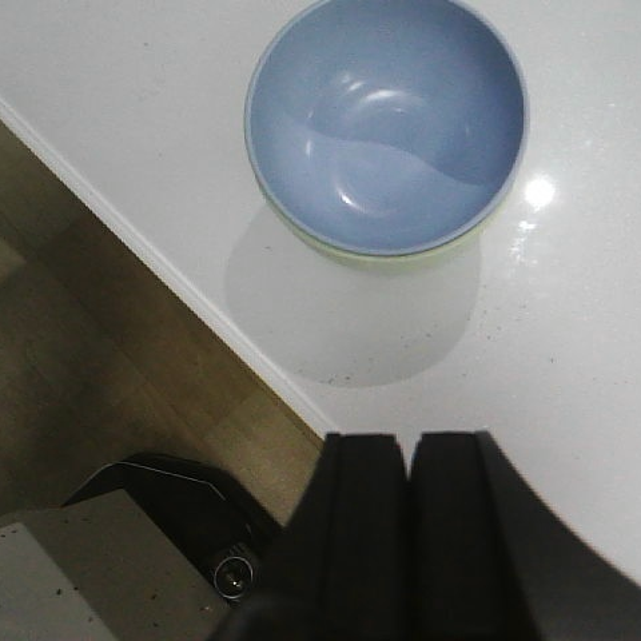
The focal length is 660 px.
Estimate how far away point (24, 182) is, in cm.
125.6
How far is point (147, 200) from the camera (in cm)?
38.3
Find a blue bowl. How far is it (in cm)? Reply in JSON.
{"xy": [387, 103], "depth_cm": 36.9}
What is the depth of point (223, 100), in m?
0.408
